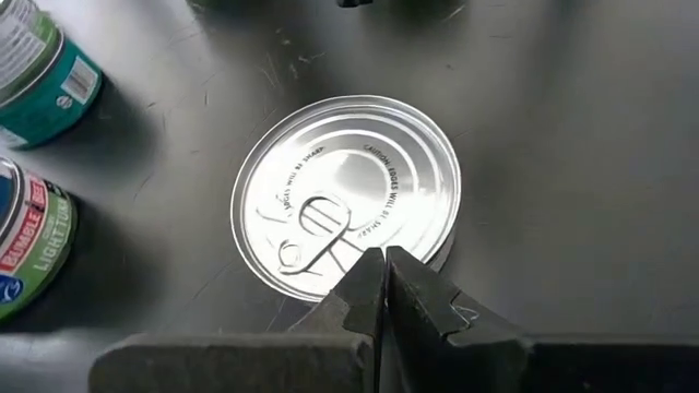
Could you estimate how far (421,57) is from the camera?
0.195 m

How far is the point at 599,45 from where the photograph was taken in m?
0.173

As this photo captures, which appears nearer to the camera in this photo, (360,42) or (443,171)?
(443,171)

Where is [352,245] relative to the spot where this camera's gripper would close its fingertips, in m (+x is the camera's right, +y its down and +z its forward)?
(-0.010, -0.004, 0.007)

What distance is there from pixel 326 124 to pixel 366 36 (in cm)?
10.4

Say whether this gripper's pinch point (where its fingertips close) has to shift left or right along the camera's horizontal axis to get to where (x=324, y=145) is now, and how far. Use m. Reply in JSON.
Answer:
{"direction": "left", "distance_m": 0.021}

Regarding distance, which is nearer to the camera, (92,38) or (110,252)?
(110,252)

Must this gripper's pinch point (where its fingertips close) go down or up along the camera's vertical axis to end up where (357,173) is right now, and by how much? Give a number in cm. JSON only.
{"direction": "up", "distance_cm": 2.9}

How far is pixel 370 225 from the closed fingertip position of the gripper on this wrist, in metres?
0.014

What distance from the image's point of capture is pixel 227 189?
182mm

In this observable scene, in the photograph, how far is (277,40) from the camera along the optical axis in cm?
22.9

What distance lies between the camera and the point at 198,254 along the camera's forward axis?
0.168m

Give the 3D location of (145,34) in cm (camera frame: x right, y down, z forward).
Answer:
(-15.8, -12.6, 26.7)

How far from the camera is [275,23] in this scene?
0.780ft

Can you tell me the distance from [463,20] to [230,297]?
19.2cm

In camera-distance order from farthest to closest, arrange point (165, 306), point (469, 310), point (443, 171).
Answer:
point (165, 306)
point (443, 171)
point (469, 310)

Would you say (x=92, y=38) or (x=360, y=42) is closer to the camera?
(x=360, y=42)

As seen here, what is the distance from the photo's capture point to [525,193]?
14.7 centimetres

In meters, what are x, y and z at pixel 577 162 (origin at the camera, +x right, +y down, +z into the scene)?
(0.095, -0.016, 0.148)

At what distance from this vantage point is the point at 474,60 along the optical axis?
186 millimetres

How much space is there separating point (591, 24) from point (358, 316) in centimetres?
20.2

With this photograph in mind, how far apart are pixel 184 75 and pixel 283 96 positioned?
0.266 ft

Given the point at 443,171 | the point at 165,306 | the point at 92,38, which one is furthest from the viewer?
the point at 92,38

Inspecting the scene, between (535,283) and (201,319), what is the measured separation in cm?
13.7

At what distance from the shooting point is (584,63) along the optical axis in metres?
0.170

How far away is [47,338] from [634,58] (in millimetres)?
306

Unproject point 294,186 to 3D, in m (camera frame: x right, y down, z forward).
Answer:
(-0.021, -0.005, 0.130)
